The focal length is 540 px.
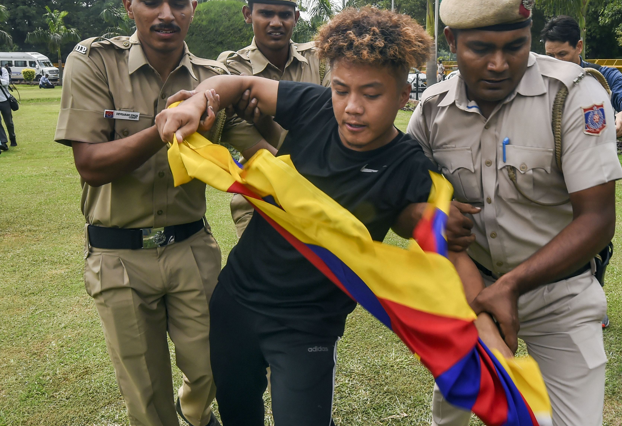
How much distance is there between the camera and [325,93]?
2376 mm

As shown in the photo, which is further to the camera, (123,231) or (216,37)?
(216,37)

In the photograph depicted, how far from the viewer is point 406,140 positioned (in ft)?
7.37

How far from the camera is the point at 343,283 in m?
2.15

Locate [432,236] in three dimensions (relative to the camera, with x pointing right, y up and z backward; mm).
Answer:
(463, -88, -2014)

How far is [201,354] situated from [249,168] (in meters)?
1.15

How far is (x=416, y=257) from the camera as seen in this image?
79.9 inches

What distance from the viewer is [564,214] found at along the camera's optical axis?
233cm

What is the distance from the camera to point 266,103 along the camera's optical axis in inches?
97.2

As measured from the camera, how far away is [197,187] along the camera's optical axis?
2.78 m

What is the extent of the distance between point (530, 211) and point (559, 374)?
0.70 m

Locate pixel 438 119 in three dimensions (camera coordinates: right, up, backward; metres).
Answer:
(0.61, 0.45, -2.51)

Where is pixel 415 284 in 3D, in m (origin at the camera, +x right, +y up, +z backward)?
(0.39, -0.27, -2.00)

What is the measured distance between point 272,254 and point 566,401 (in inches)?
52.6

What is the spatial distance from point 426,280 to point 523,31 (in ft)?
3.64

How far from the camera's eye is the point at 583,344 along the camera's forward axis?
2.20 m

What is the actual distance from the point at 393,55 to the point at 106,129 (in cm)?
142

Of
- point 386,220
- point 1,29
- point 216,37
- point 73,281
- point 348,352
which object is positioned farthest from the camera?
point 1,29

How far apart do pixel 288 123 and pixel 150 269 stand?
1.00 meters

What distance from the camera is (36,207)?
8.54 metres

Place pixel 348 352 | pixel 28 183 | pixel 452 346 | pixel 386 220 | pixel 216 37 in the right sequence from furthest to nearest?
pixel 216 37, pixel 28 183, pixel 348 352, pixel 386 220, pixel 452 346
